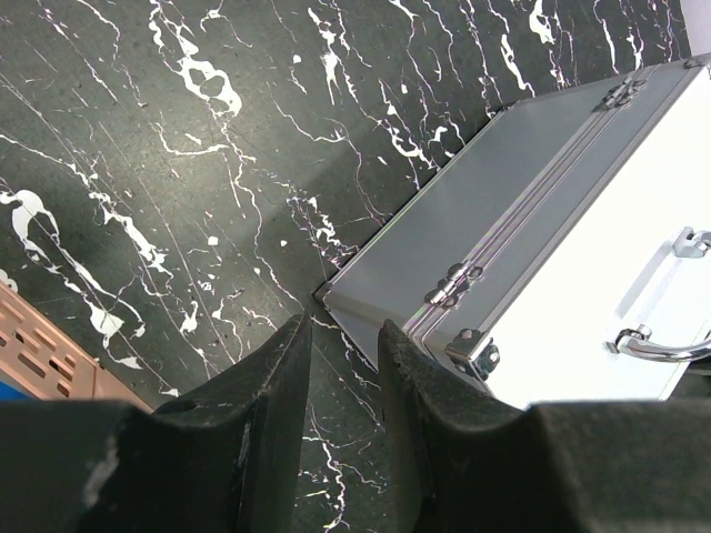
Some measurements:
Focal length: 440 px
Judging from the image, how far is pixel (296,340) from pixel (508,297) in millimetres? Just the number. 124
What's the distance to pixel (353,508) from the camera position in millimetres? Just the number. 368
distance from camera to pixel (411,472) in millimetres? Just the number. 68
the camera and pixel (104,168) less than 160 millimeters apart? No
